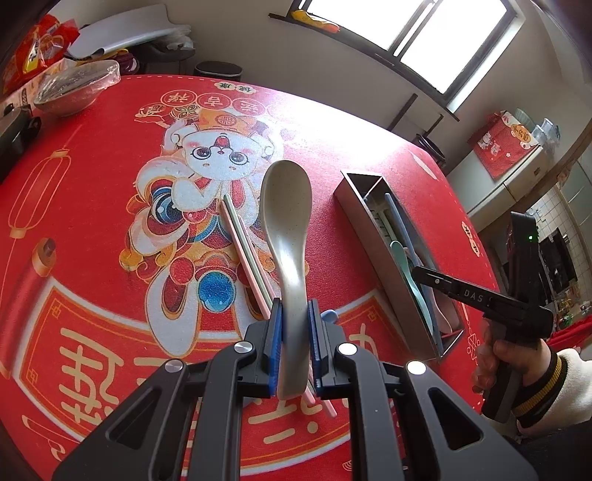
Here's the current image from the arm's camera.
(1) Camera-to-pixel [137, 152] range? Answer in millimeters. Tell me briefly.
Solution: Somewhere near 235 mm.
(2) Camera-to-pixel [236, 107] range? Answer in millimeters. Tell me briefly.
Solution: Somewhere near 372 mm.
(3) Camera-to-pixel [247, 287] range? Answer in millimeters. Tell me briefly.
Solution: Somewhere near 211 mm.
(4) Camera-to-pixel [137, 150] range? Answer in millimeters. Tell me briefly.
Solution: Somewhere near 237 mm.
(5) Camera-to-pixel [312, 306] range? Answer in millimeters. Tell me briefly.
Solution: Somewhere near 113 mm.
(6) Camera-to-pixel [242, 244] range? Answer in millimeters. Tell me briefly.
Solution: Somewhere near 222 mm.
(7) What's the camera depth reading for pixel [451, 202]? Answer in millimeters. Answer in a sentence.
Solution: I'd estimate 555 mm.
